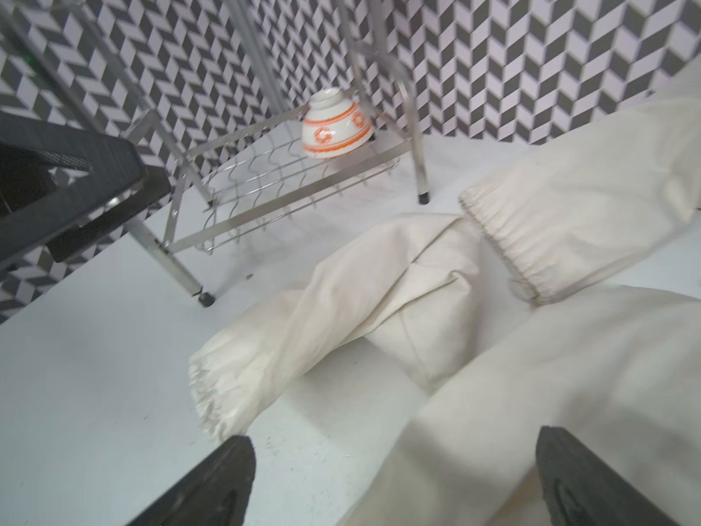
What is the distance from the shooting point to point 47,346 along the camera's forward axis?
0.427m

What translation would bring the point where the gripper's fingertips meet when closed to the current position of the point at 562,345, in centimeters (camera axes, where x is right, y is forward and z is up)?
(10.2, 5.6, 1.3)

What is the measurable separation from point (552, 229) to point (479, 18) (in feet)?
0.971

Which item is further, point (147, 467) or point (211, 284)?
point (211, 284)

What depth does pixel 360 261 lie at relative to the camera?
22.3 cm

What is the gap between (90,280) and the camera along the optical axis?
1.663ft

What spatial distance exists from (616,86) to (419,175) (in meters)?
0.244

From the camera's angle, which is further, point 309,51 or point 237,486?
point 309,51

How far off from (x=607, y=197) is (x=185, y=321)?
18.73 inches

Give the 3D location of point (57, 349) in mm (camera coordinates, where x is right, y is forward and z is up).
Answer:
(-391, 417, -108)

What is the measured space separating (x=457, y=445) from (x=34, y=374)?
525mm

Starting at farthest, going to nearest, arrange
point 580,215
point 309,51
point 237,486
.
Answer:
point 309,51 → point 580,215 → point 237,486

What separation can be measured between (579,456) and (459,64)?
0.500 m

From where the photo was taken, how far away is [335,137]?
0.448 meters

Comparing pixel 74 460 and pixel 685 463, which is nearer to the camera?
pixel 685 463

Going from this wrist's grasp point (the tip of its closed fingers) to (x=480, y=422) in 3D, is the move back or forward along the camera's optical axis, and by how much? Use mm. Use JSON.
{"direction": "forward", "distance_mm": 42}

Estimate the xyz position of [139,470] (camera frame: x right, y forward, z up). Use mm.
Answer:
(-189, 271, -174)

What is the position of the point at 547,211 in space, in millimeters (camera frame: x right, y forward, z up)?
(197, 283, 47)

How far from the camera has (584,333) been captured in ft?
0.492

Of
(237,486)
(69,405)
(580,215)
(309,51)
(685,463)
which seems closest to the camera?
(237,486)

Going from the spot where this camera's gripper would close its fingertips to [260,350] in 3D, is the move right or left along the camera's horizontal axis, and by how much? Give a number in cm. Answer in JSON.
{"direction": "left", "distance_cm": 7.1}

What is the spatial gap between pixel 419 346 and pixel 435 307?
30 mm

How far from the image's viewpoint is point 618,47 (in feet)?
1.030

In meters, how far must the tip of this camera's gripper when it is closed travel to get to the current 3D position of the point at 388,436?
0.149

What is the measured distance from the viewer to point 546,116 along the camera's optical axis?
396mm

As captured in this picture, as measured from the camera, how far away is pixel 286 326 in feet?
0.668

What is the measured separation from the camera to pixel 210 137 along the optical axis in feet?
2.332
